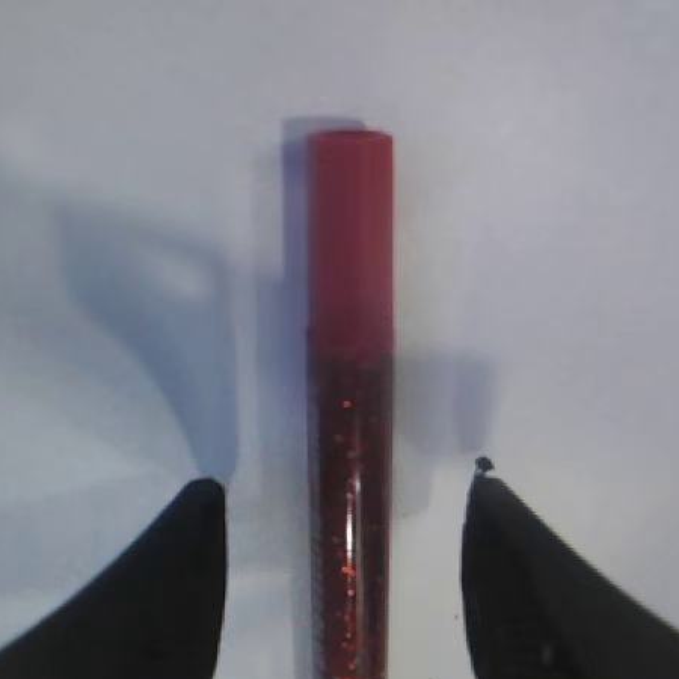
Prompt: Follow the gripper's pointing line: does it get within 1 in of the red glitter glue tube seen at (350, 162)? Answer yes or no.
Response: no

